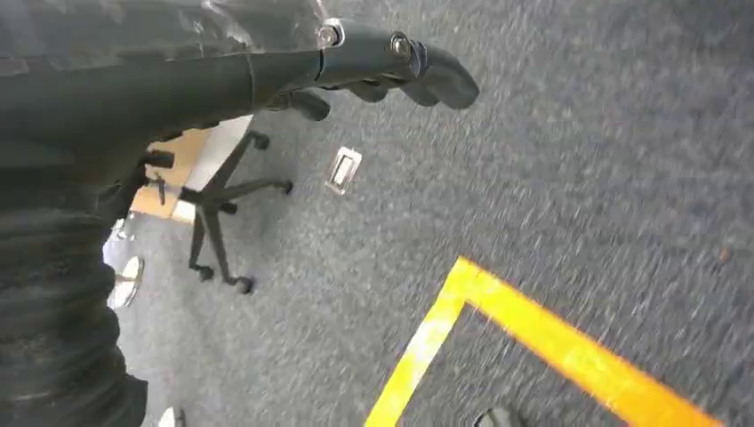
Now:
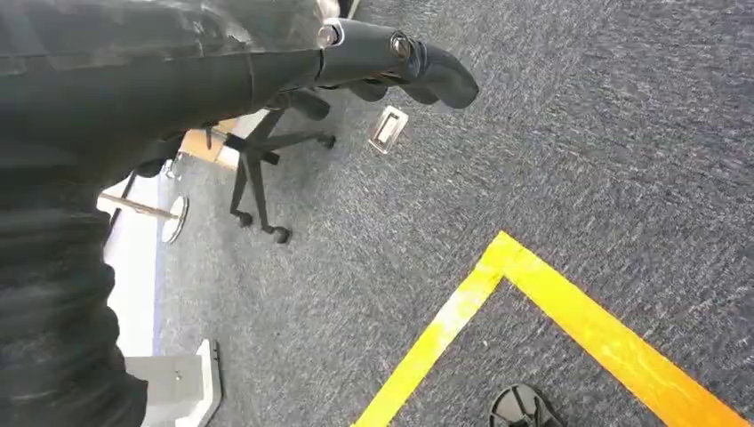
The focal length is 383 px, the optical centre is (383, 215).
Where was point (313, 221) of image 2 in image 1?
[276, 267]
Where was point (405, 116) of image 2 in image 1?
[359, 156]
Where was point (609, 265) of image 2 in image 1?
[559, 278]
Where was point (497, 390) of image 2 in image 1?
[473, 416]
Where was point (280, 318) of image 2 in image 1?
[249, 374]
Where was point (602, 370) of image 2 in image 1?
[566, 380]
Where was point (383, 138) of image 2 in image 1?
[339, 179]
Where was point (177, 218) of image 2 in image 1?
[131, 280]
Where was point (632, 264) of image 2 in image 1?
[579, 275]
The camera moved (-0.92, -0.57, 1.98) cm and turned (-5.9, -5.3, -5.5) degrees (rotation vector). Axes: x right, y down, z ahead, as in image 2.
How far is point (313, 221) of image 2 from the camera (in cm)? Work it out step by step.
In image 1: (276, 267)
Lens distortion: small
With the camera's turn undone = (276, 267) rotated by (5.9, 5.3, 5.5) degrees = (311, 218)
Parallax in y = 218 - 221 = -3 px, too small to triangulate
Depth ≈ 122.0 cm
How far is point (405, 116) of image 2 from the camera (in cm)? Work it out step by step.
In image 1: (359, 156)
Lens distortion: small
With the camera's turn undone = (359, 156) rotated by (5.9, 5.3, 5.5) degrees = (402, 115)
Parallax in x = 402 - 405 = -3 px, too small to triangulate
Depth ≈ 100.8 cm
